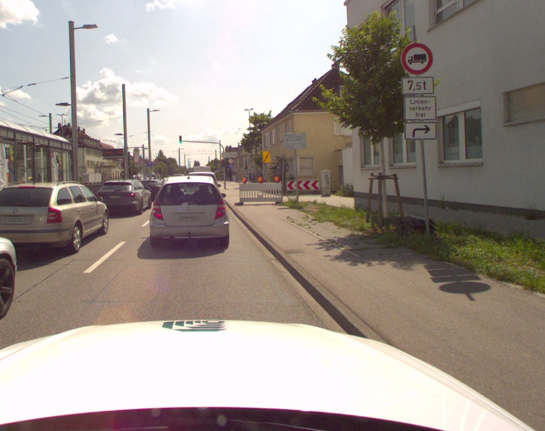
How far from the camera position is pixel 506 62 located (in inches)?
448

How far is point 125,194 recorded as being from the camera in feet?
47.0

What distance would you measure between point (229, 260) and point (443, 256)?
3373 millimetres

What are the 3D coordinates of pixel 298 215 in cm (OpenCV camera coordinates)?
(72, -2, 1344)

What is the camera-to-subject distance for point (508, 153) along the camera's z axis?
11.7 m

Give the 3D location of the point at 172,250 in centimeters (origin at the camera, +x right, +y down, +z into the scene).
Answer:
(-213, 74, 782)

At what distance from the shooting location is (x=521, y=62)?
430 inches

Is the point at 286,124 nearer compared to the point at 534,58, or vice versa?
the point at 534,58

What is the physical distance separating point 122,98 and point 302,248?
2556 centimetres

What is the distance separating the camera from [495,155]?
39.6 ft

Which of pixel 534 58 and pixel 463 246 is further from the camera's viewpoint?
pixel 534 58

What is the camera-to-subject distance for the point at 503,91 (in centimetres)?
1160

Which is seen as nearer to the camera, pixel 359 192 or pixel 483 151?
pixel 483 151

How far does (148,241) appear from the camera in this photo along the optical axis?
354 inches

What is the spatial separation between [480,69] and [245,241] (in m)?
8.63

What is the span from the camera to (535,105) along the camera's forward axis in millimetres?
10936

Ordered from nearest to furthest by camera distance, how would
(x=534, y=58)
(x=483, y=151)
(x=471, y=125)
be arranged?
(x=534, y=58), (x=483, y=151), (x=471, y=125)

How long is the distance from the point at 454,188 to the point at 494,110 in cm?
276

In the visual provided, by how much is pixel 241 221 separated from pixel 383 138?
5298 millimetres

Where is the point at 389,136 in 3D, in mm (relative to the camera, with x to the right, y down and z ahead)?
(2775, -1979, 10289)

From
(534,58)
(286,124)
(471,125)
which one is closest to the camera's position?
(534,58)

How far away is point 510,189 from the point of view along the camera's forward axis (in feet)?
38.5

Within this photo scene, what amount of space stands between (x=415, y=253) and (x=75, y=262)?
5911mm
